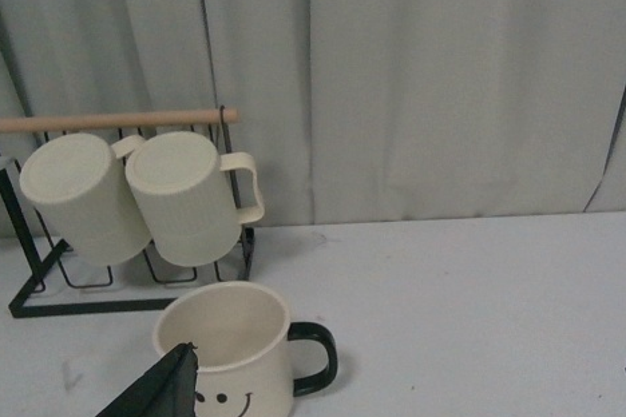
Relative to the black handle, which way is the white mug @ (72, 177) in the photo: right or left?
left

Where is the cup relative to the white mug in the image, left or right?
right

Determine whether the white mug is down or up from the cup in the image.
up

Regarding the picture, is the white mug down or up from the black handle?
up

Does a forward translation of 10 centimetres carry the gripper's fingertips past the point level with the cup? (Y/N)
N.

